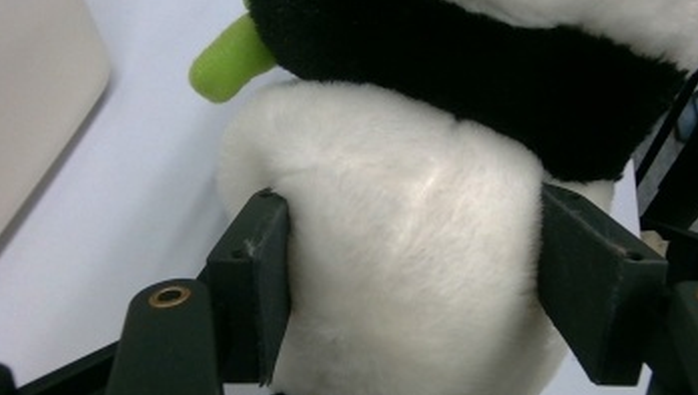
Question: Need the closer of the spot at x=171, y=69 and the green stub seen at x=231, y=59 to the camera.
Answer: the green stub seen at x=231, y=59

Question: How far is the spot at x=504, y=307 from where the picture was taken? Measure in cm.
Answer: 8.7 centimeters

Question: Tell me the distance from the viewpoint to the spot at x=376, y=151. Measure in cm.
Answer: 9.3 centimeters

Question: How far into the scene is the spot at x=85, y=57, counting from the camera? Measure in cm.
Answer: 22.8 centimeters

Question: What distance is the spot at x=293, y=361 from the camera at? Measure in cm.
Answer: 10.2 centimeters

